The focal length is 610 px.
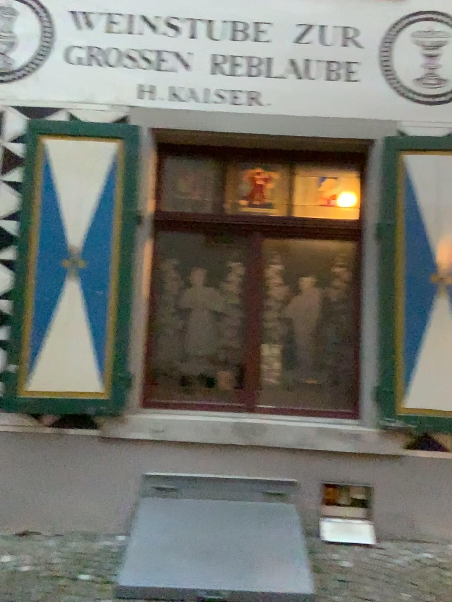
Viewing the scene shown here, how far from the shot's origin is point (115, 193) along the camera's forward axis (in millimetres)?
4027

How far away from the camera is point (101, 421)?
3.89m

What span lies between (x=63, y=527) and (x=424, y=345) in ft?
8.26

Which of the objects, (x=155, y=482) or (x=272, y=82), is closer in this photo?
(x=155, y=482)

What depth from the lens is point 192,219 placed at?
14.0ft

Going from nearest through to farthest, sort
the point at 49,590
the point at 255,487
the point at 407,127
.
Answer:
the point at 49,590 → the point at 255,487 → the point at 407,127

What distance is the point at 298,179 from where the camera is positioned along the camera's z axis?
14.7ft

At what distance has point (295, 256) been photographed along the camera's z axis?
4.27 metres

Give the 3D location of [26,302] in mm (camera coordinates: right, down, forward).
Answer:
(-1286, 7, 3972)

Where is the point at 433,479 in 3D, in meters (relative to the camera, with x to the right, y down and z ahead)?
(1.28, 1.11, 3.80)

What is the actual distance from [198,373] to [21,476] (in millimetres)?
1294

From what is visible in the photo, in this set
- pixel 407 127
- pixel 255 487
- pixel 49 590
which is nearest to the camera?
pixel 49 590

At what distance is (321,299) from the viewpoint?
166 inches

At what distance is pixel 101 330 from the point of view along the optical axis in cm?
392

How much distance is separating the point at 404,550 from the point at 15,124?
3673 mm

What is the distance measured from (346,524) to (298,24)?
10.9 feet

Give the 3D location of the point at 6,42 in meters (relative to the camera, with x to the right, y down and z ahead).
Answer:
(-1.52, -1.80, 4.25)

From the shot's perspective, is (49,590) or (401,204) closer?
(49,590)

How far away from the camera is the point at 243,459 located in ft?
12.7

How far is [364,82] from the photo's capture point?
415cm

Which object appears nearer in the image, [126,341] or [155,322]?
[126,341]

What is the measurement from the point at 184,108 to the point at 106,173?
70 cm

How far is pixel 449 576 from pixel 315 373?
144 cm
